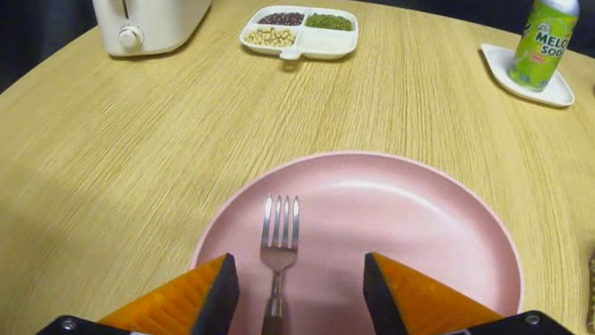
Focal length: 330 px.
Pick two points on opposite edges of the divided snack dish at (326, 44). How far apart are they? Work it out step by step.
True span ≈ 16.1 cm
Edge pixels: (240, 32), (358, 32)
Span in the image = 358 − 240 = 118 px
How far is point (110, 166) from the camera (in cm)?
25.3
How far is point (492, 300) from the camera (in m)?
0.15
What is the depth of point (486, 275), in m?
0.17
